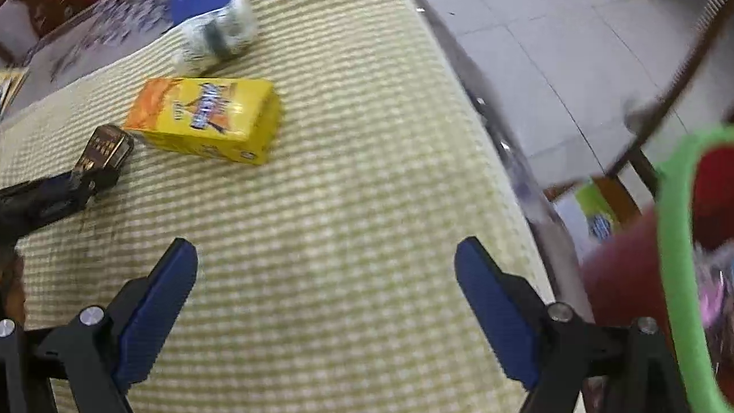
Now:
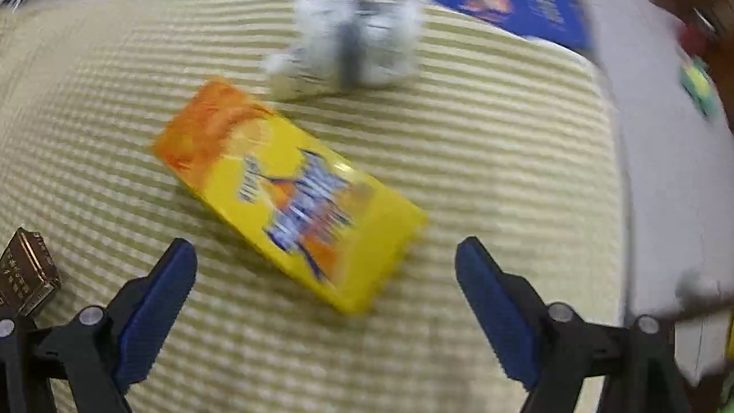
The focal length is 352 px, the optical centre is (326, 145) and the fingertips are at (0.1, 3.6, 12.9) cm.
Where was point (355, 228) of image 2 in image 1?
[233, 102]
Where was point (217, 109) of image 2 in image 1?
[154, 91]
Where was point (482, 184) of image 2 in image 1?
[321, 71]
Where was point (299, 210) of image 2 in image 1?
[204, 109]
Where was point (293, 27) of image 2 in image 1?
[183, 41]
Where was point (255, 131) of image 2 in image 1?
[175, 90]
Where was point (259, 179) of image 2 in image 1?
[182, 108]
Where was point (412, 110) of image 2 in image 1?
[265, 55]
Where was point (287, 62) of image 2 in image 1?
[182, 54]
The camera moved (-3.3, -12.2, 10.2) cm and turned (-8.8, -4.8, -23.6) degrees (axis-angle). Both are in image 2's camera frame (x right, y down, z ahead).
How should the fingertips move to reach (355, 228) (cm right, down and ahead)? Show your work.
Same point in image 1: (233, 102)
Lens distortion: small
Corrected for the turn = (233, 102) rotated by (8.8, 4.8, 23.6) degrees = (297, 19)
Parallax in y = 19 - 228 = -209 px
Pixels from centre = 19 - 145 = -126 px
Depth = (focal length × move down - pixels from centre × move ahead) / parallax = (352 × (-12.2) - (-126) × 10.2) / (-209) = (-4294.4 - (-1285.2)) / (-209) = -3009.2 / (-209) = 14.4 cm
Right of the camera = (x - centre x) × depth / focal length = (355 - 326) × 14.4 / 352 = 1.2 cm
Down from the camera = (y - centre y) × depth / focal length = (228 - 145) × 14.4 / 352 = 3.4 cm
From the fingertips = (right, down, depth) - fingertips = (1.2, 3.4, 14.4) - (0.1, 3.6, 12.9) = (1.1, -0.2, 1.5) cm
If I closed now, would that point be between the fingertips? maybe
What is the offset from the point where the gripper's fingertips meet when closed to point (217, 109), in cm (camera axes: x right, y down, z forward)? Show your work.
Same point in image 1: (154, 91)
Lens distortion: too large to triangulate
Estimated depth ≈ 17.4 cm
Right of the camera ≈ -5.6 cm
Down from the camera ≈ -1.9 cm
From the fingertips = (right, down, depth) - fingertips = (-5.6, -1.9, 17.4) - (0.1, 3.6, 12.9) = (-5.7, -5.5, 4.5) cm
If I closed now, would that point be between the fingertips? no
